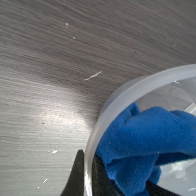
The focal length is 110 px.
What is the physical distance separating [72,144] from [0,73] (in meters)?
0.121

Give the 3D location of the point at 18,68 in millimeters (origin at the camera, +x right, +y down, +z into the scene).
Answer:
(-79, -28, 100)

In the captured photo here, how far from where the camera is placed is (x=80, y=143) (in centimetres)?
16.2

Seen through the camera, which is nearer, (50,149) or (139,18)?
(139,18)

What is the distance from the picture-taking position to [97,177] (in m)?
0.067

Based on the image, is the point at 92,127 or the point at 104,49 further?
the point at 92,127

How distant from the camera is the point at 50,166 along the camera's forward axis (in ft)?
0.528

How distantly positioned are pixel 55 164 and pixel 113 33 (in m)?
0.183

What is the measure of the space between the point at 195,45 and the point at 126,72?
0.335 feet

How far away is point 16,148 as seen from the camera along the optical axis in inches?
5.20

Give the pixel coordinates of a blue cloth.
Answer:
[156, 135]

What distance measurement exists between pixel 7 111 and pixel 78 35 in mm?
110

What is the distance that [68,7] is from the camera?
97 mm

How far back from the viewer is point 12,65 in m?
0.098

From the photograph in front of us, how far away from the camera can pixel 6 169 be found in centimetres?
13.8

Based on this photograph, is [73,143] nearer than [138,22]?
No

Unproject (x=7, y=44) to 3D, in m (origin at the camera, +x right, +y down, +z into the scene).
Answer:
(-0.084, -0.046, 0.090)

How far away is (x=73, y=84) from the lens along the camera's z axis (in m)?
0.126
